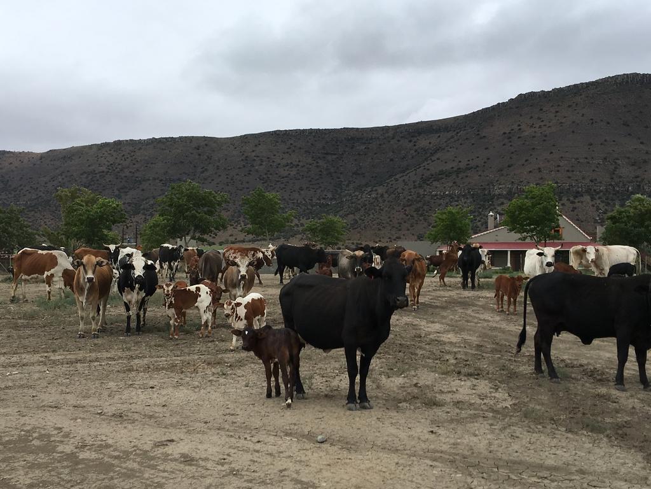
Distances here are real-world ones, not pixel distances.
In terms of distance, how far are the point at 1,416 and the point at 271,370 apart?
3.47 metres

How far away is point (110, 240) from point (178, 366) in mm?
41643

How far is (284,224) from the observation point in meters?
67.6

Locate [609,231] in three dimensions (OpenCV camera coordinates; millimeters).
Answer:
(23744, -1088, 49188)

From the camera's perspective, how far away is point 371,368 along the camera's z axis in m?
10.4

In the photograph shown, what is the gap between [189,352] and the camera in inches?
470

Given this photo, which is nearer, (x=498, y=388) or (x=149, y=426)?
(x=149, y=426)

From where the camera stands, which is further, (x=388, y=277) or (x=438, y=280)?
(x=438, y=280)

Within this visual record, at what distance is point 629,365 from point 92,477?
383 inches

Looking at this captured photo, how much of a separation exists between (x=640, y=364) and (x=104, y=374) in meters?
8.72

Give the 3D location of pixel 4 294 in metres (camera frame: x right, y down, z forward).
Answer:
(-13.77, 2.14, 25.25)

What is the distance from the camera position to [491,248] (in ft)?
200

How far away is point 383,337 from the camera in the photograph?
782 cm

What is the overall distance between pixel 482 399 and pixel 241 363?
4390 mm

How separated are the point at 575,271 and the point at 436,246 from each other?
50257 mm

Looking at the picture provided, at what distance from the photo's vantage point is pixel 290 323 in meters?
8.54

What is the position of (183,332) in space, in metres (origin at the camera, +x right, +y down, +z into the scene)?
(-3.51, 2.16, 14.54)

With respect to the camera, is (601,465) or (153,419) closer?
(601,465)

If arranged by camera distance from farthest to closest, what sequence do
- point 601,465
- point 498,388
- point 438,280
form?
point 438,280 → point 498,388 → point 601,465

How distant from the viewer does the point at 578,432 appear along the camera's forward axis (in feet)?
22.8

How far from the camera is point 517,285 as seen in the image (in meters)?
18.2

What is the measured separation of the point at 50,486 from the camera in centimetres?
525

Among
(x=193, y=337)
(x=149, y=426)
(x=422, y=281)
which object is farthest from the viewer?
(x=422, y=281)
